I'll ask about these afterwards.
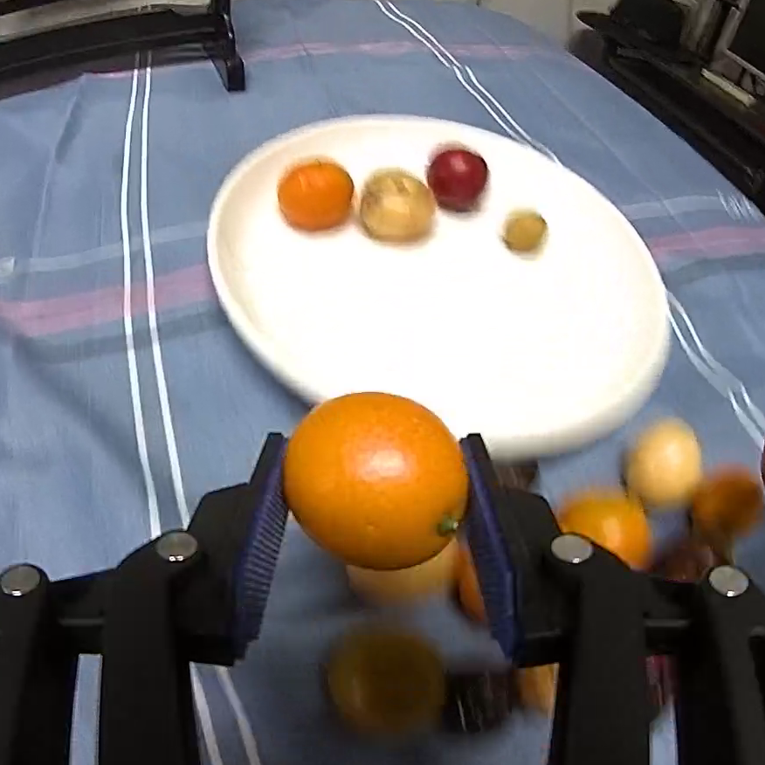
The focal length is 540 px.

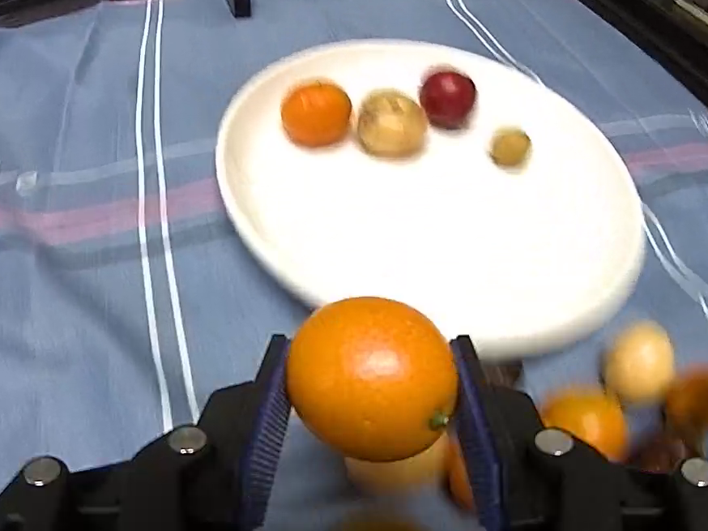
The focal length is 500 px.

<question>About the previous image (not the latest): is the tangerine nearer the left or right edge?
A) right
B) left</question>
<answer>A) right</answer>
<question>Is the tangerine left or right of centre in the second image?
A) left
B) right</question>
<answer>B) right</answer>
